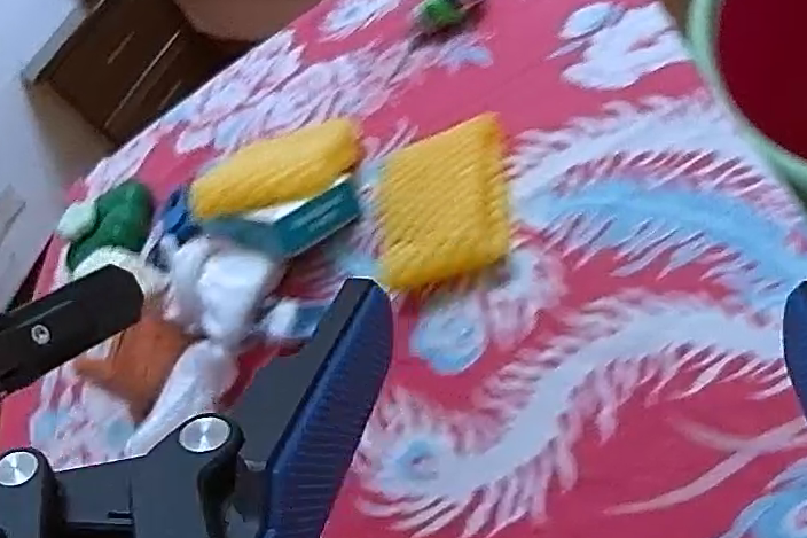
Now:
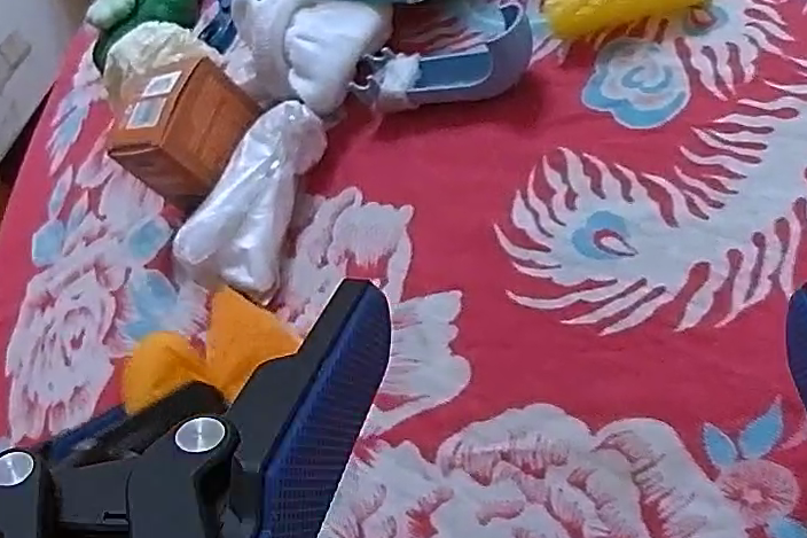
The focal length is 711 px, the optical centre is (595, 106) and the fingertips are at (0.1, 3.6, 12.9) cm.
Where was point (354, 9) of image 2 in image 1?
[250, 258]
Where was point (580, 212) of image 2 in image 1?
[404, 441]
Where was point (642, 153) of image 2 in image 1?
[447, 394]
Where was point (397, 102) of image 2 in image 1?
[282, 343]
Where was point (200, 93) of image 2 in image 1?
[139, 331]
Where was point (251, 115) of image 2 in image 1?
[182, 343]
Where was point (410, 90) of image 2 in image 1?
[289, 334]
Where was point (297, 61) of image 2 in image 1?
[208, 306]
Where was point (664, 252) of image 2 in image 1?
[457, 477]
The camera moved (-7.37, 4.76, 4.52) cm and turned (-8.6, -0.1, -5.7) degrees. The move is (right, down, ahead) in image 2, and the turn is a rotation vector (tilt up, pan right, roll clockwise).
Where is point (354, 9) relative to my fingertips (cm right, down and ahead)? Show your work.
Same point in image 1: (250, 258)
Lens distortion: too large to triangulate
Depth ≈ 26.2 cm
Right of the camera ≈ -9.3 cm
Down from the camera ≈ -3.7 cm
Offset = (right, down, depth) - fingertips = (-9.3, -3.7, 26.2) - (0.1, 3.6, 12.9) = (-9.4, -7.3, 13.3) cm
If I closed now, would that point be between the fingertips? no
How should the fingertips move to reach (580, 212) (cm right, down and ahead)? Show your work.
Same point in image 1: (404, 441)
Lens distortion: too large to triangulate
Depth ≈ 19.7 cm
Right of the camera = (x - centre x) × depth / focal length = (580 - 595) × 19.7 / 711 = -0.4 cm
Down from the camera = (y - centre y) × depth / focal length = (212 - 106) × 19.7 / 711 = 2.9 cm
Offset = (right, down, depth) - fingertips = (-0.4, 2.9, 19.7) - (0.1, 3.6, 12.9) = (-0.5, -0.7, 6.8) cm
If I closed now, would that point be between the fingertips? no
